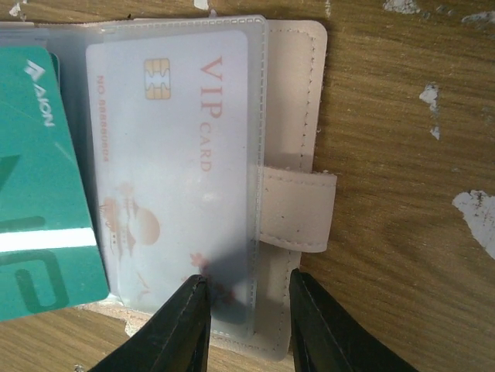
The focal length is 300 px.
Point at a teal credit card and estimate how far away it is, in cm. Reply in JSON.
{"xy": [52, 270], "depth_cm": 10.3}
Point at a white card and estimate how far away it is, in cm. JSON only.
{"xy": [168, 96], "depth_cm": 8.7}
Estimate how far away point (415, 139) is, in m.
0.083
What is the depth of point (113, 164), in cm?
9.7
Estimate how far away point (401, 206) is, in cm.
8.6
